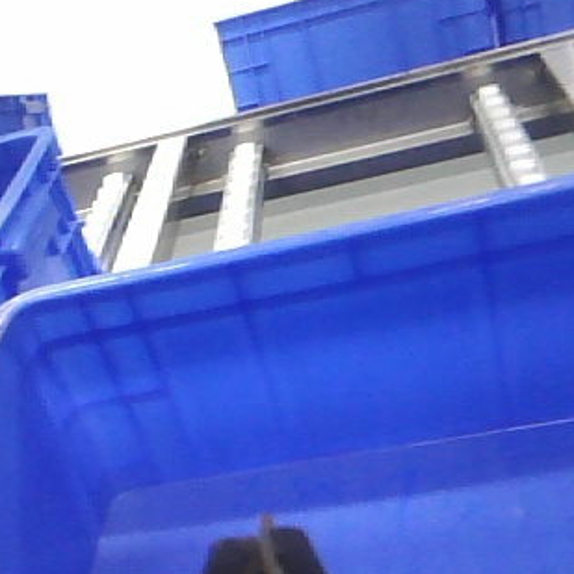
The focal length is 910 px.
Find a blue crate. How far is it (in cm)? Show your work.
Location: (394, 25)
Edge pixels: (227, 68), (484, 1)
Span in the image = sqrt((484 - 227)^2 + (68 - 1)^2) = 266 px
Actual span: about 41.8 cm
Distance = focal length * actual span / span in the image = 910 * 41.8 / 266 = 143.0 cm
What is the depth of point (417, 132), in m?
1.16
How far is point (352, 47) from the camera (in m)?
1.48
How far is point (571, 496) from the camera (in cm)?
51.9
